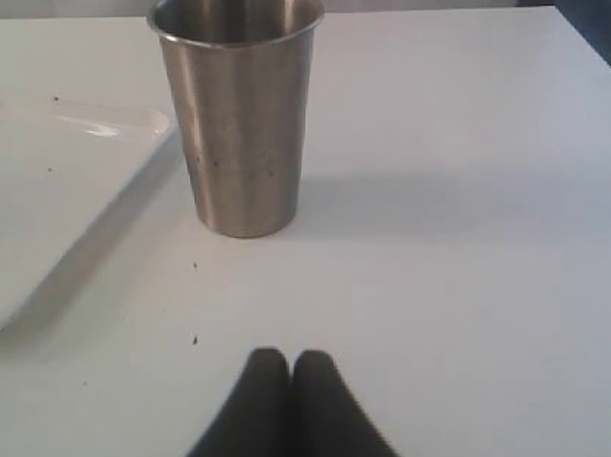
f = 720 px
[request] From the camera, how far is point (496, 120)?
[reply] 538 millimetres
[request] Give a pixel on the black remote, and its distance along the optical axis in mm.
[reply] not in view
[request] i need the depth for the steel tumbler
[reply] 349 millimetres
